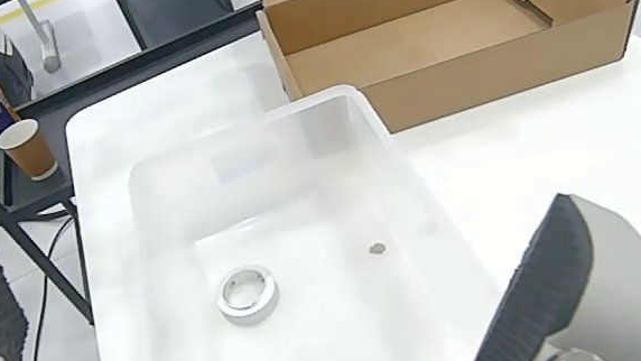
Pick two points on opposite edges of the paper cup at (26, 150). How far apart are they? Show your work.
True size ≈ 12.5 cm
Opposite edges: (13, 124), (40, 178)
Size in the image = sqrt((40 - 13)^2 + (178 - 124)^2) = 60 px
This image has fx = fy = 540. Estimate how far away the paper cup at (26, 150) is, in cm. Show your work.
Depth = focal length * true size / size in the image = 540 * 12.5 / 60 = 112.5 cm
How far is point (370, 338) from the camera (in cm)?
37.3
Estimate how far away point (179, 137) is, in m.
0.598
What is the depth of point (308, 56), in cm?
66.4
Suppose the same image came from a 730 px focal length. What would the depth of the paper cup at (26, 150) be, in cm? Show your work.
Depth = focal length * true size / size in the image = 730 * 12.5 / 60 = 152.1 cm
